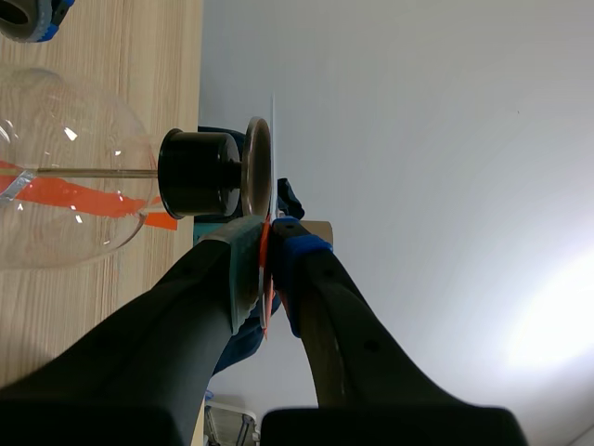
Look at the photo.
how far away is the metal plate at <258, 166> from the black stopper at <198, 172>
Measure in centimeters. 2.4 centimeters.
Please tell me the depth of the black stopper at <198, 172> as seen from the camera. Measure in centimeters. 14.3 centimeters.
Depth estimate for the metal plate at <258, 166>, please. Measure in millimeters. 145 millimeters.
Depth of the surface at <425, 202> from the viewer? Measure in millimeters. 1127 millimeters.
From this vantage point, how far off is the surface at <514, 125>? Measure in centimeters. 98.8 centimeters.
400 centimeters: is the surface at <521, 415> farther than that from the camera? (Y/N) N.
